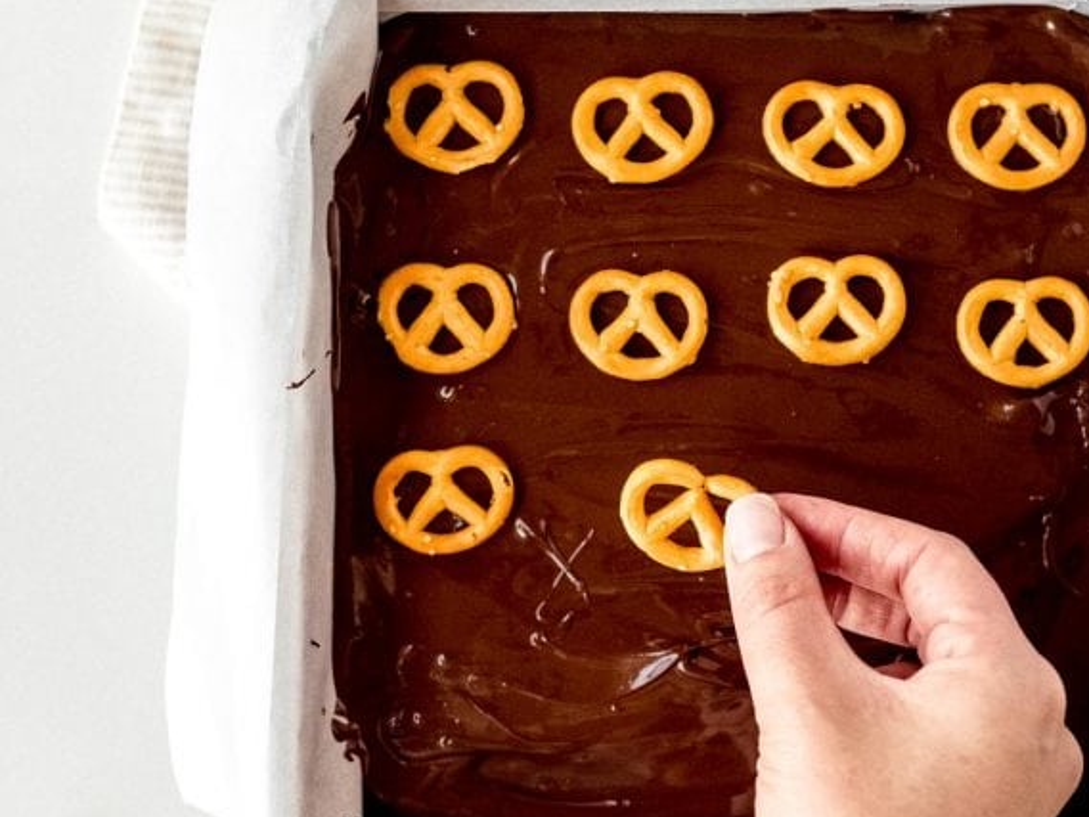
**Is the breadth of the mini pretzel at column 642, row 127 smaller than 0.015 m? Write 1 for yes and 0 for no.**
0

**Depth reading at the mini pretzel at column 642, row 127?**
about 0.684 m

